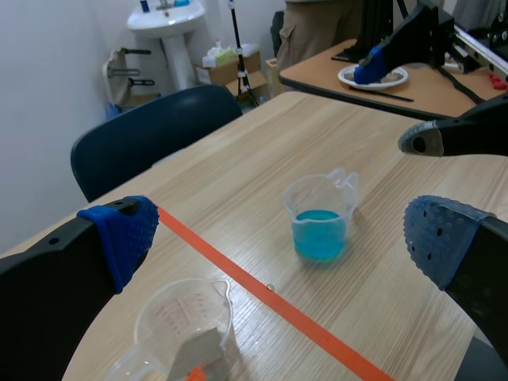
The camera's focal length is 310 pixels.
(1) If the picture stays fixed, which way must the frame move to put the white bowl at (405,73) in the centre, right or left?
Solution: right
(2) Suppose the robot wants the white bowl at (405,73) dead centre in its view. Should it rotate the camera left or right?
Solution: right
